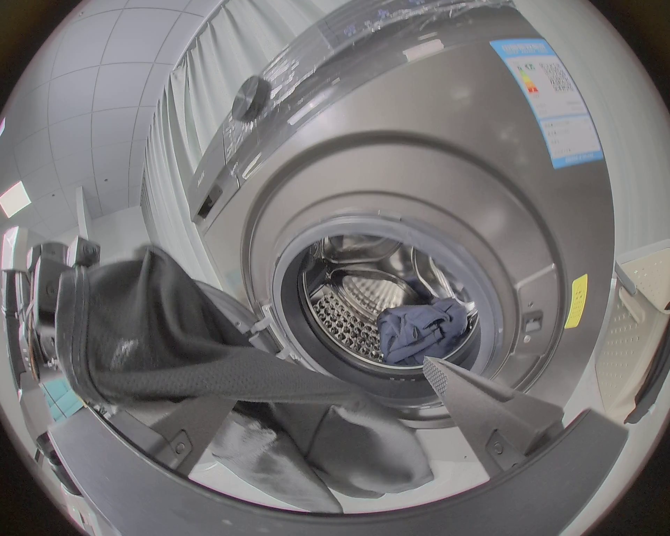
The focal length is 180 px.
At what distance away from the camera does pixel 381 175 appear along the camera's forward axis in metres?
0.145

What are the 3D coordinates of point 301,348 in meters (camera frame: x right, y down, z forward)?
(-0.063, 0.150, 0.316)

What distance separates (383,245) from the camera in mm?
462

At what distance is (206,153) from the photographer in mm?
240

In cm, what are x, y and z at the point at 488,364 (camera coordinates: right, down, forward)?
(17.2, 10.9, 15.0)

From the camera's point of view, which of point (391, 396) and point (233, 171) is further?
point (391, 396)

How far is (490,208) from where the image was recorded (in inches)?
4.37

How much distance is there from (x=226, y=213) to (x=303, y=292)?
20.2 centimetres

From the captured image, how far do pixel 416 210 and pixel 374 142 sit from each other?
6.8 centimetres

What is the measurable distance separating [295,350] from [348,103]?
38.1 cm

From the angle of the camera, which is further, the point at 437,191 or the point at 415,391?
the point at 415,391

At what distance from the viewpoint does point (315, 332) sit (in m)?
0.359

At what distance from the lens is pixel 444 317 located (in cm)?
35.5

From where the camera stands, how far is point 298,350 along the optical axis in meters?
0.321

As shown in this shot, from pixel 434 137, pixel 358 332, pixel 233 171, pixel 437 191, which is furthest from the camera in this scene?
pixel 358 332

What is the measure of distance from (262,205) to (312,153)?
0.101 meters

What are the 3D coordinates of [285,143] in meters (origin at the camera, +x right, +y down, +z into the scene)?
(-0.052, -0.130, 0.163)

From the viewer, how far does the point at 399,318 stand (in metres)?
0.404

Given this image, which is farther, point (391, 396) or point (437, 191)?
point (391, 396)

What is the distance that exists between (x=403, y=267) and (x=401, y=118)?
1.268 feet

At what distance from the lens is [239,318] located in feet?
0.944

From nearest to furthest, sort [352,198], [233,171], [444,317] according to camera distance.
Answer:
[352,198] < [233,171] < [444,317]

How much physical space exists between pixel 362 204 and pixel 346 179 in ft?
0.093
